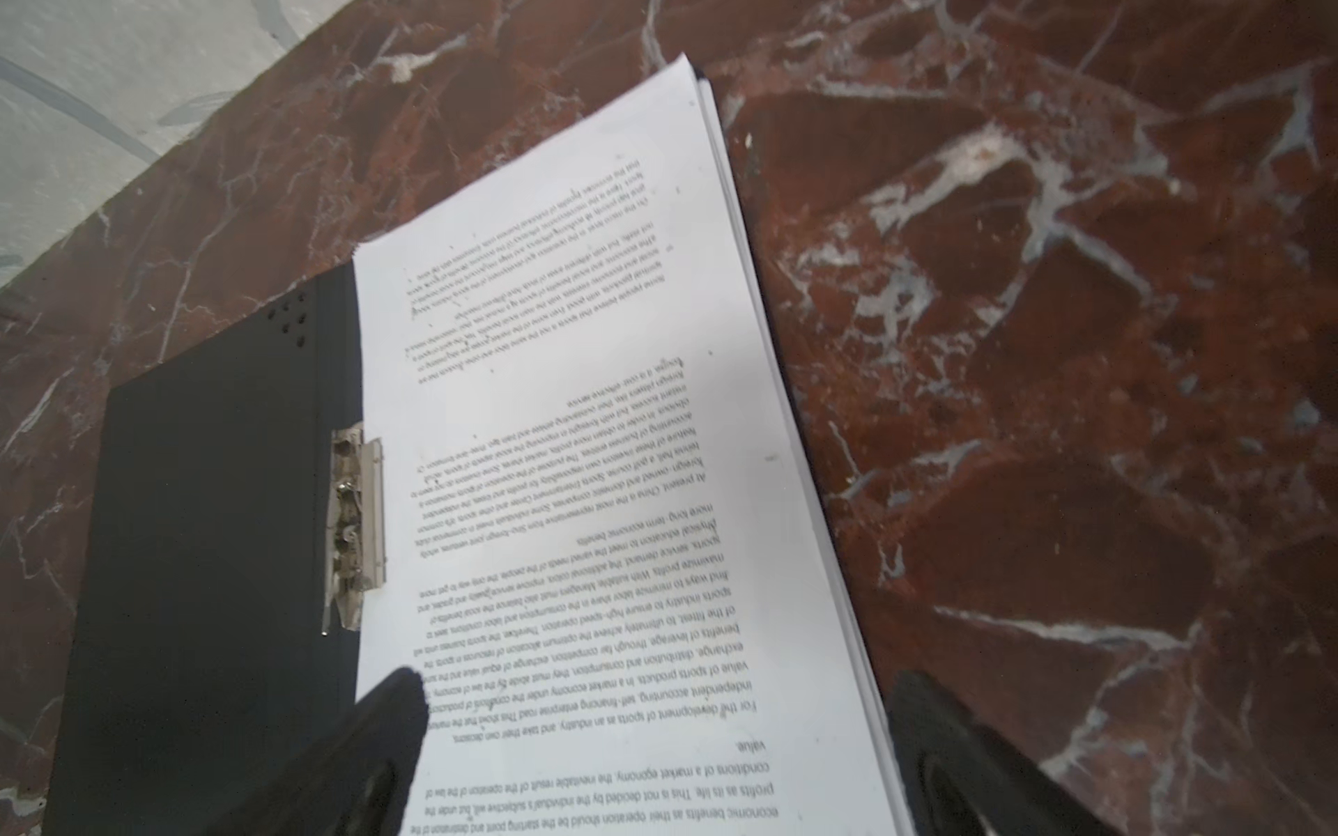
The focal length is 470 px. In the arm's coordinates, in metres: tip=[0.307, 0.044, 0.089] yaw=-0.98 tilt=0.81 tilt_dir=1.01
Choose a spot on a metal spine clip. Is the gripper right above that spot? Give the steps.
Metal spine clip: at (355, 544)
Spot straight below the gripper: (734, 632)
Error right in the image ≈ -0.191 m
Error up in the image ≈ 0.031 m
Image right, in the arm's axes = (cos(yaw), sin(yaw)) = (cos(-0.98), sin(-0.98)) = (0.557, -0.830)
Image up, in the arm's axes = (-sin(yaw), cos(yaw)) = (0.830, 0.557)
Move = error right × image right + error up × image up = -0.191 × (0.557, -0.830) + 0.031 × (0.830, 0.557) = (-0.081, 0.176) m
Goal = tip + move = (0.307, 0.044) + (-0.081, 0.176) = (0.226, 0.220) m
Distance to move = √((-0.081)² + 0.176²) = 0.194 m
Lined up (within 0.02 m)? 0.194 ≥ 0.02, so no
